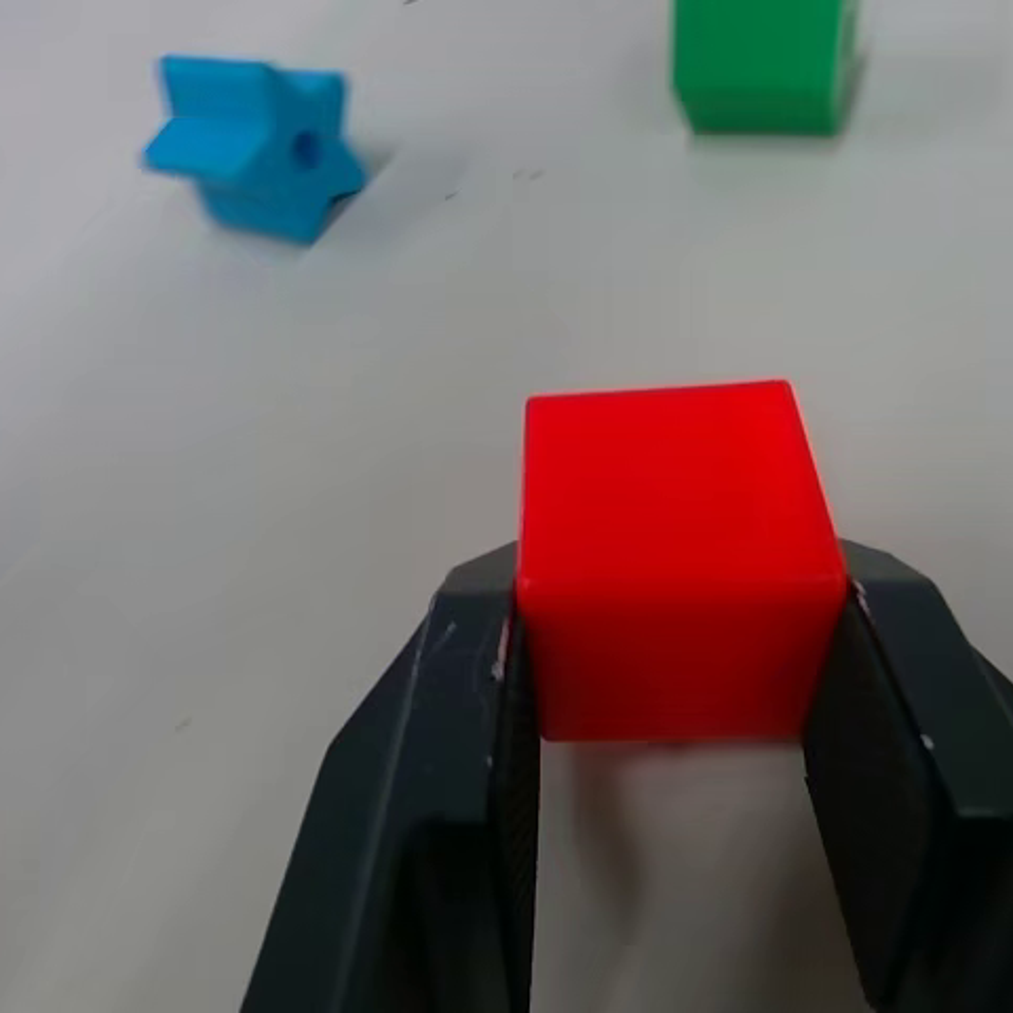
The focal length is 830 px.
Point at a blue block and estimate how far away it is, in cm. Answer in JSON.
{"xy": [254, 127], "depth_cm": 15.9}
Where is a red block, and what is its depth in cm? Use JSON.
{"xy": [680, 589], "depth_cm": 7.3}
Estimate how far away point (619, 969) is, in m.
0.083
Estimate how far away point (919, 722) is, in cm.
6.1
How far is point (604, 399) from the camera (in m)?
0.091
